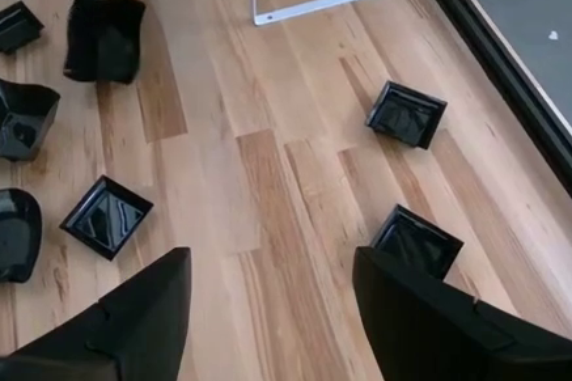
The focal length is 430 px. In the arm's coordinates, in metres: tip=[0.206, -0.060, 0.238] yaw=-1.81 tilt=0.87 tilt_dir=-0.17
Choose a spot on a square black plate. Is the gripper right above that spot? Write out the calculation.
Square black plate: at (104, 220)
Going straight down, the gripper lands at: (278, 371)
Error right in the image ≈ -0.152 m
Error up in the image ≈ 0.125 m
Image right, in the arm's axes = (cos(yaw), sin(yaw)) = (cos(-1.81), sin(-1.81)) = (-0.237, -0.972)
Image up, in the arm's axes = (-sin(yaw), cos(yaw)) = (0.972, -0.237)
Move = error right · image right + error up · image up = -0.152 · (-0.237, -0.972) + 0.125 · (0.972, -0.237) = (0.158, 0.118) m
Goal = tip + move = (0.206, -0.060) + (0.158, 0.118) = (0.364, 0.058) m
Distance to move = √(0.158² + 0.118²) = 0.197 m
Lined up (within 0.02 m)? 0.197 ≥ 0.02, so no
